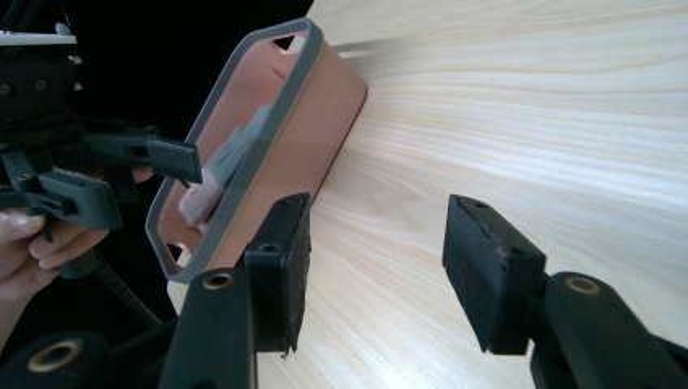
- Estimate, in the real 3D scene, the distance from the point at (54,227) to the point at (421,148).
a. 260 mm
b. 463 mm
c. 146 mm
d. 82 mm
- a
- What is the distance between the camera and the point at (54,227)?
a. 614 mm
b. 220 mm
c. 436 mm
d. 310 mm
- b
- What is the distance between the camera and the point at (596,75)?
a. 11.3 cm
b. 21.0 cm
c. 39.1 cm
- b
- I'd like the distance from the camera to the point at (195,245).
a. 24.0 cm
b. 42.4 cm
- b
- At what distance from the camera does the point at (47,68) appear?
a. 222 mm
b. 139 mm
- a
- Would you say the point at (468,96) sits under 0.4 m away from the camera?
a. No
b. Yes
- b
